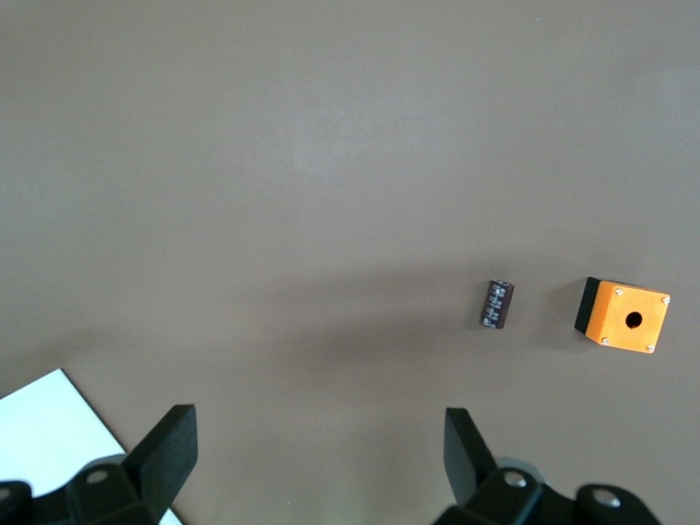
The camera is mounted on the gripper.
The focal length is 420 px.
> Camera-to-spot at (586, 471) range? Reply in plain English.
Approximately 628mm.
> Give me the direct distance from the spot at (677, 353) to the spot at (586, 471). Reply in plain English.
About 217mm.
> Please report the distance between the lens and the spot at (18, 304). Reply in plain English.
It's 608mm away.
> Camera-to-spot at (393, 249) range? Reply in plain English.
Approximately 581mm.
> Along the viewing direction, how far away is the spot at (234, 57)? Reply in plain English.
Its depth is about 545mm.
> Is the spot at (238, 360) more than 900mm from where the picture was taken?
no
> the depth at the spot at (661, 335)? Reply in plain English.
The spot at (661, 335) sits about 591mm away.
